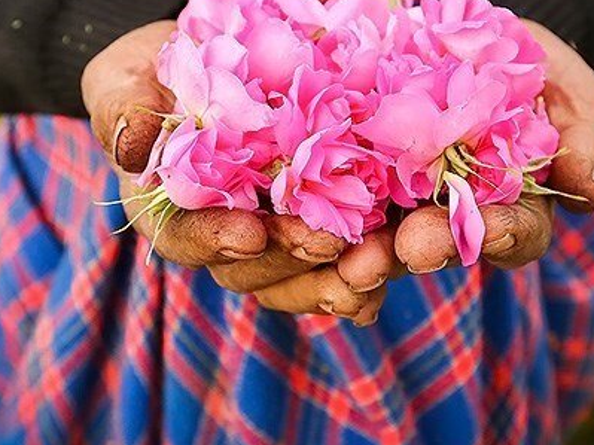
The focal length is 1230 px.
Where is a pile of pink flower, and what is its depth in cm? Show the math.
Pixel: (349, 107)
Edge pixels: (176, 107), (542, 107)
Apparent size = 542 − 176 = 366 px
Real size ≈ 16.0 cm
Depth = focal length × real size / apparent size = 1230 × 16.0 / 366 = 53.8 cm
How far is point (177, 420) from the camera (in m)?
0.721
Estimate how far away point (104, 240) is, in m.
0.712
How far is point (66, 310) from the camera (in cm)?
73.5
